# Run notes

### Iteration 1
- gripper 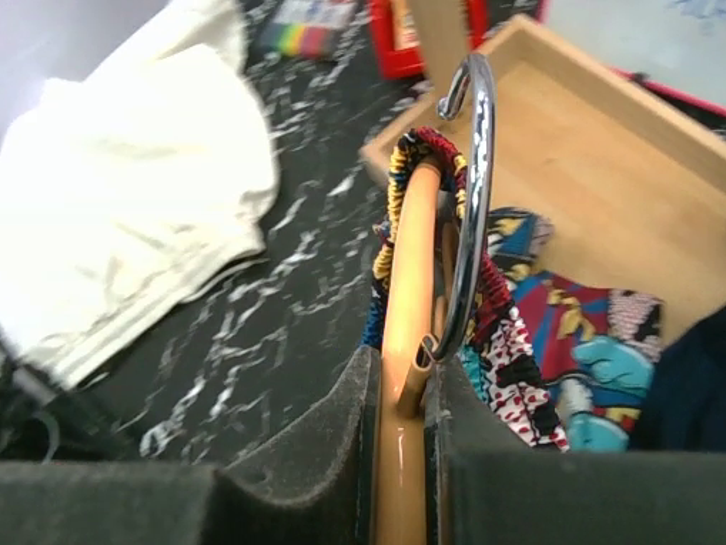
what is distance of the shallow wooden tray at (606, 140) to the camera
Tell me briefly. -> Maybe 623 mm.
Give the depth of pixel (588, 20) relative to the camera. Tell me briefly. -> 636 mm or so.

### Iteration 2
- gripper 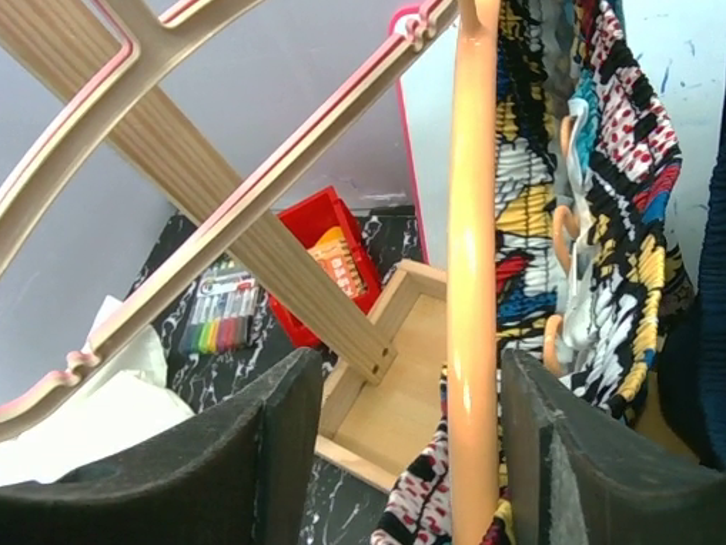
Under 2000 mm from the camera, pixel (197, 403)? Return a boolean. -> true
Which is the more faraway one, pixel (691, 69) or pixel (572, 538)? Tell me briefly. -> Pixel (691, 69) is further.
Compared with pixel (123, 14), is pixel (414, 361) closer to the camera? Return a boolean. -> false
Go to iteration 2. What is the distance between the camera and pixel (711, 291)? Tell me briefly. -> Estimated at 229 mm.
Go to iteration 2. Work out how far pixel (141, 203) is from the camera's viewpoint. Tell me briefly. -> Around 1041 mm.
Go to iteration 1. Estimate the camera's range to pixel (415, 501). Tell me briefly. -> Its depth is about 111 mm.
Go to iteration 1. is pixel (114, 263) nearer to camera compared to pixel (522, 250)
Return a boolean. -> false
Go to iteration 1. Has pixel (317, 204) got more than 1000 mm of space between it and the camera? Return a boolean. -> false
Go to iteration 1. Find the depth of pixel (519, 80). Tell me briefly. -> The camera is 685 mm from pixel (519, 80).
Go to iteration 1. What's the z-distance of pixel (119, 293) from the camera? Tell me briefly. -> I'd estimate 690 mm.
